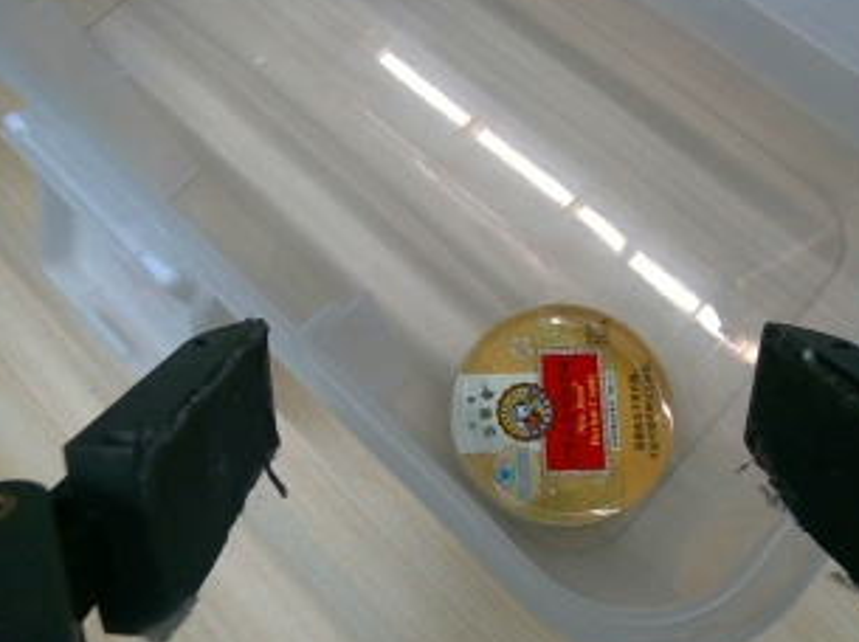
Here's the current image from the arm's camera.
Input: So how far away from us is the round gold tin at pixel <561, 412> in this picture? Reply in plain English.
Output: The camera is separated from the round gold tin at pixel <561, 412> by 7.4 inches.
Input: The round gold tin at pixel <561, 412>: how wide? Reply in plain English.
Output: The real width of the round gold tin at pixel <561, 412> is roughly 2.6 inches.
